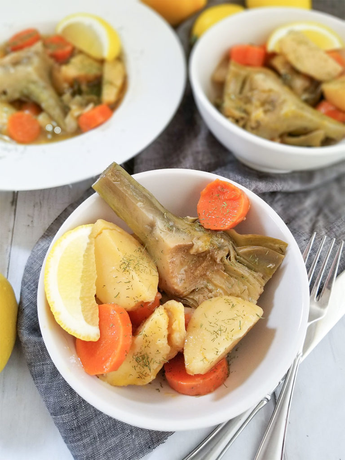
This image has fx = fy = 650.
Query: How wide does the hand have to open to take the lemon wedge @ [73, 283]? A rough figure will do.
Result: About 3cm
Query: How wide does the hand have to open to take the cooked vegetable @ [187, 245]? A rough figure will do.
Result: About 6cm
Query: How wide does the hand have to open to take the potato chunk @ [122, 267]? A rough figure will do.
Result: About 3cm
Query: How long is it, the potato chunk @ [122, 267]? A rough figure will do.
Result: About 5cm
